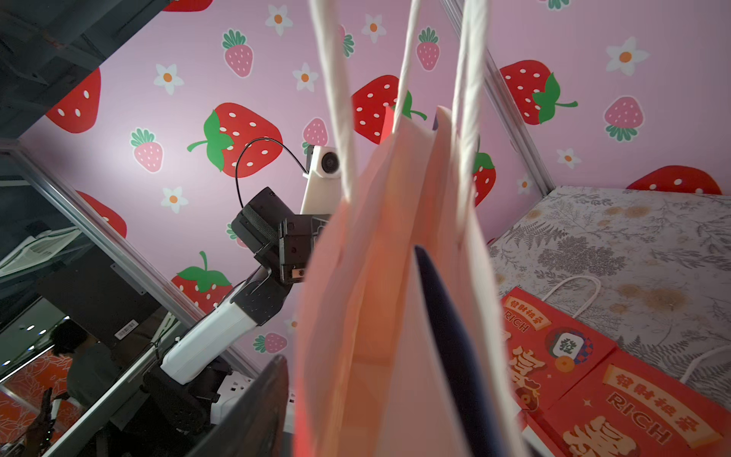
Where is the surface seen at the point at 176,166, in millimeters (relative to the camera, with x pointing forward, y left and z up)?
(636, 459, 134)

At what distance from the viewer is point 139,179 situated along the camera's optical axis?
62.8cm

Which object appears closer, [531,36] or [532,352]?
[532,352]

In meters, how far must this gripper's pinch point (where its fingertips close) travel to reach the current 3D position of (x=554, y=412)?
0.454

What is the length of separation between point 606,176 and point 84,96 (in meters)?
1.241

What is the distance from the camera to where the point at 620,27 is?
44.3 centimetres

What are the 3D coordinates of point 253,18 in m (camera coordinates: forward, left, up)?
(0.607, 0.255, 0.455)

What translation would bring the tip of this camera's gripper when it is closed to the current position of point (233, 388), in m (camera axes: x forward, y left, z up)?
(0.338, 0.217, -0.208)

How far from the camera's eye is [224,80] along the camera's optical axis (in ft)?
2.035

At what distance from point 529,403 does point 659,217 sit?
1.406ft

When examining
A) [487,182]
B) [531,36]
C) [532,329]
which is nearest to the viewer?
[532,329]

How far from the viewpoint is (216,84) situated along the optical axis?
0.619m

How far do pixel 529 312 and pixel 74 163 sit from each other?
1062 mm

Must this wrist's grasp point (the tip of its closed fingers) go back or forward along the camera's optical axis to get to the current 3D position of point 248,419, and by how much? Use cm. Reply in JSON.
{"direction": "back", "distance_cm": 2.6}

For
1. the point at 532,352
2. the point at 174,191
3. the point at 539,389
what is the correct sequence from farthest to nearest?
the point at 174,191 → the point at 532,352 → the point at 539,389

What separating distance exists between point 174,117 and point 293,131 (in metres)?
0.279

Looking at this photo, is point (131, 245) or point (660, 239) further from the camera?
point (131, 245)

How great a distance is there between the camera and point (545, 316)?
492 mm

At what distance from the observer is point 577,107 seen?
1.912ft

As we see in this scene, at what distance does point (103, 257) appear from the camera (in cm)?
70.9

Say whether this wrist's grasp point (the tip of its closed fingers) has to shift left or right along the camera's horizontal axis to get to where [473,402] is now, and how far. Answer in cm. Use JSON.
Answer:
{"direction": "right", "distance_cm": 2.3}

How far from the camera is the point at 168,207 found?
65.0 cm

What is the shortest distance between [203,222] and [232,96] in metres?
0.306

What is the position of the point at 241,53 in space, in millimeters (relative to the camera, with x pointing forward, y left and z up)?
(616, 288, 383)

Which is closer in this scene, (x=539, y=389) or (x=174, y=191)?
(x=539, y=389)

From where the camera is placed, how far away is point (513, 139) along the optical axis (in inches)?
30.23

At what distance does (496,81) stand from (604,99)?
9.99 inches
